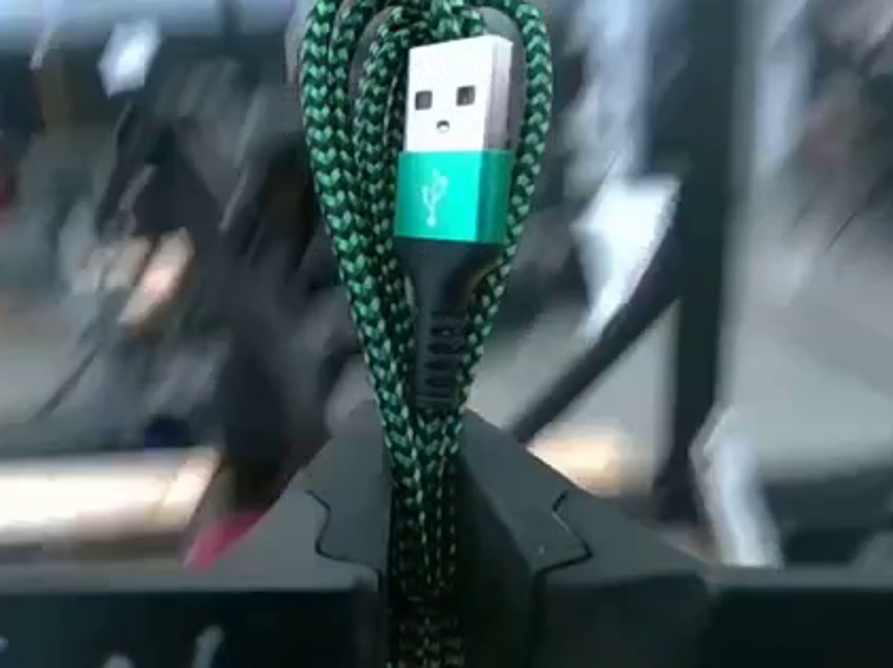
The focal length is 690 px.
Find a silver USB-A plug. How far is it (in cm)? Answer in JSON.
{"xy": [459, 68], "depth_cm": 8.3}
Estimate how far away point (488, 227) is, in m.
0.08
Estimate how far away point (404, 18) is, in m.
0.09
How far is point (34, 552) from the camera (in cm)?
61.8
